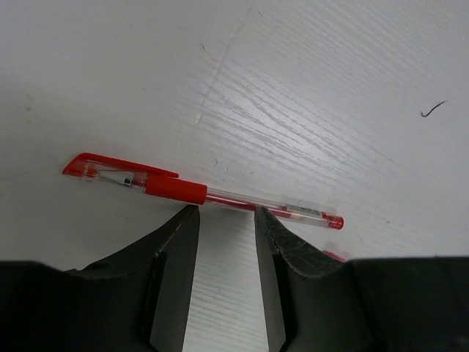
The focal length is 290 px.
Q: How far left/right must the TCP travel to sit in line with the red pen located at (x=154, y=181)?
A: Left 3.4 cm
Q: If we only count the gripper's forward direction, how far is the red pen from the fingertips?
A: ~0.6 cm
